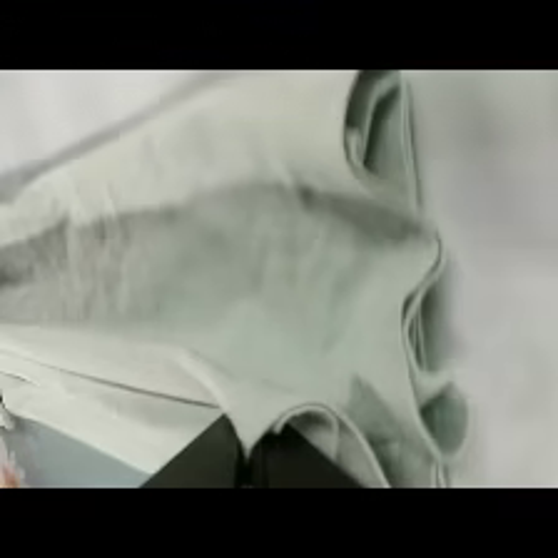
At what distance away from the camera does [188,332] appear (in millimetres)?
296

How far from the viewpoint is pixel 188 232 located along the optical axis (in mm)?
271

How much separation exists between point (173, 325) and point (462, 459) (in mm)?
158

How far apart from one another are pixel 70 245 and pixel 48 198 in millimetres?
31

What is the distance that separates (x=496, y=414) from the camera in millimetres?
192

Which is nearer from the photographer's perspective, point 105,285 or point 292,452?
point 292,452

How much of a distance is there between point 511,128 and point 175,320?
0.19 meters

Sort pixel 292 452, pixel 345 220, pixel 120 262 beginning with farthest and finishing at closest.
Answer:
pixel 120 262 → pixel 345 220 → pixel 292 452

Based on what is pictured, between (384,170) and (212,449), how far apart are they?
0.11m

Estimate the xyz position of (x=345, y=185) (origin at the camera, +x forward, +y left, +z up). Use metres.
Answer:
(0.203, -0.036, 0.044)

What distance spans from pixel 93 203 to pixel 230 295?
104 millimetres

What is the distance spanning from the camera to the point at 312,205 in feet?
0.71

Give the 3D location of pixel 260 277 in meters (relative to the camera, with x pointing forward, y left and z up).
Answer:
(0.251, -0.008, 0.014)

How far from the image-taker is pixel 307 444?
0.16 m

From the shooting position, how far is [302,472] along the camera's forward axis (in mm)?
138

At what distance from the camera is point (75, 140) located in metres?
0.32

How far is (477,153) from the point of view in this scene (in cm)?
16.9

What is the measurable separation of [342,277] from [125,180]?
130mm

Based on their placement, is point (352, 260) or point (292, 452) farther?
point (352, 260)

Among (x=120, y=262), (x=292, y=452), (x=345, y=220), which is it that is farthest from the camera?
(x=120, y=262)

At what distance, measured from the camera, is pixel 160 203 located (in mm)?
276

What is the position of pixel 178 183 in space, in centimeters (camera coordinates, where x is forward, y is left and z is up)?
(26.2, 2.9, 5.8)

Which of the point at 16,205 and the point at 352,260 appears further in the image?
the point at 16,205
